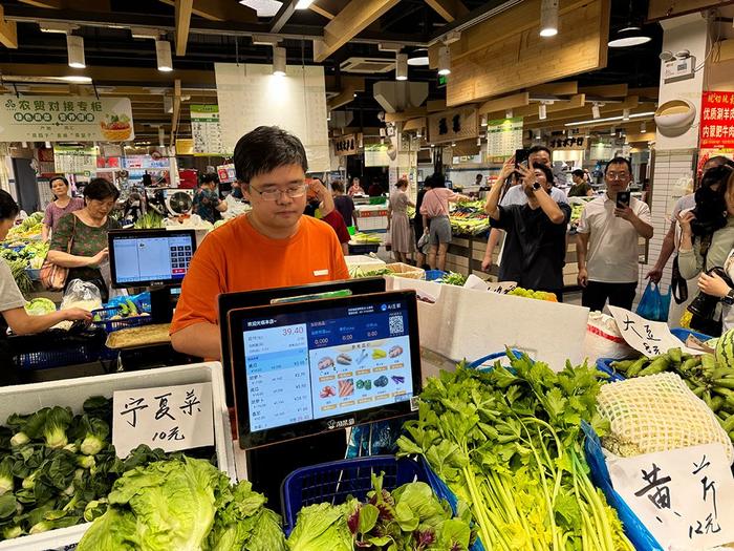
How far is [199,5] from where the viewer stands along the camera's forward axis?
14.3ft

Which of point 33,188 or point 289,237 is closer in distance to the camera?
point 289,237

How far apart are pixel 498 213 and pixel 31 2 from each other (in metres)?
3.99

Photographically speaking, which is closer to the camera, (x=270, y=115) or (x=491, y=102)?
(x=270, y=115)

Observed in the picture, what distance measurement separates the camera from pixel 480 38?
542 cm

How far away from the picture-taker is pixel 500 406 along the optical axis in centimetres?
139

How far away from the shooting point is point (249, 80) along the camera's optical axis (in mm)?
5340

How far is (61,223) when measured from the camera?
4531 mm

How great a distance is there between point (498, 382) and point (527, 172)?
282 cm

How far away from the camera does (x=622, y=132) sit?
67.7ft

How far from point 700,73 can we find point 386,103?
728cm

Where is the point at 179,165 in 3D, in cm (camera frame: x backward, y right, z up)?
(-2731, -1006, 592)

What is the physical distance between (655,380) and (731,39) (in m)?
5.70

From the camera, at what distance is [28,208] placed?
20.0 m

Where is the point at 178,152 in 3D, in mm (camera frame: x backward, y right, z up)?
(-15727, -5826, 3798)

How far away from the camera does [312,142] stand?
5660mm

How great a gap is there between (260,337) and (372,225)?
46.4 feet

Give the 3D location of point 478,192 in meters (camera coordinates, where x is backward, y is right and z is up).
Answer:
(-18.47, 4.06, 3.01)

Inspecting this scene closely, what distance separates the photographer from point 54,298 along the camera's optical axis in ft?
19.7

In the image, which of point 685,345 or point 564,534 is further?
point 685,345

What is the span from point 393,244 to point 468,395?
10176 millimetres

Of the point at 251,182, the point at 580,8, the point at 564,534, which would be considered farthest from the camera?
the point at 580,8

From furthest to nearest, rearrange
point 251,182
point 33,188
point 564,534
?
point 33,188 → point 251,182 → point 564,534
